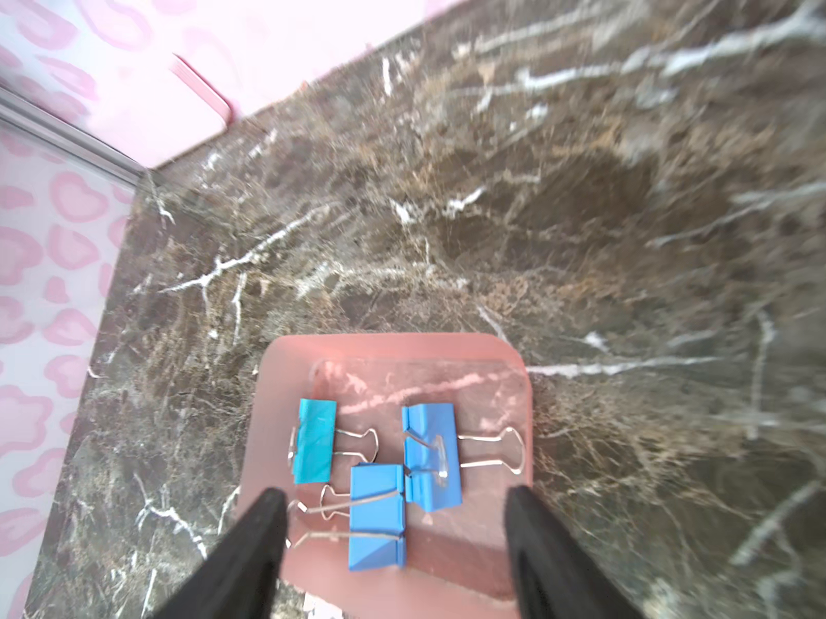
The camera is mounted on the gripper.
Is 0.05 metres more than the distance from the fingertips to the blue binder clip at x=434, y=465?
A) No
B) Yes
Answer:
A)
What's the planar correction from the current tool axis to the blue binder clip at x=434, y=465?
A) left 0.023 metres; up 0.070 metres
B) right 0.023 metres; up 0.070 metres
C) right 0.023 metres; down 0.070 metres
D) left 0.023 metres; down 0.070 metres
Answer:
C)
